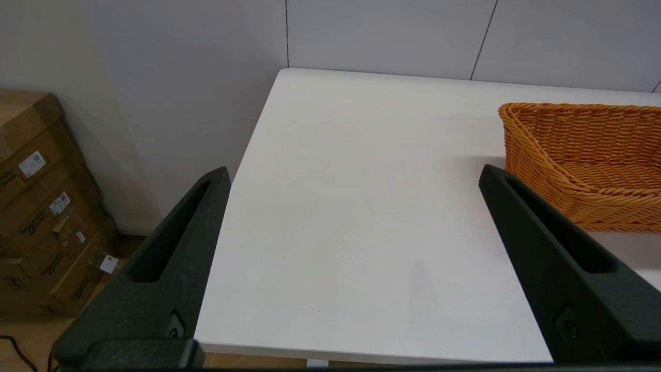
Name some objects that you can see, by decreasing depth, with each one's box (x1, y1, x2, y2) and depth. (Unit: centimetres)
- brown cardboard box: [0, 218, 117, 317], 99.4 cm
- brown cardboard box: [0, 206, 108, 296], 87.8 cm
- brown cardboard box: [0, 166, 101, 258], 80.9 cm
- brown cardboard box: [0, 120, 80, 209], 78.6 cm
- brown cardboard box: [0, 90, 62, 163], 76.3 cm
- brown wicker basket: [499, 103, 661, 232], 48.5 cm

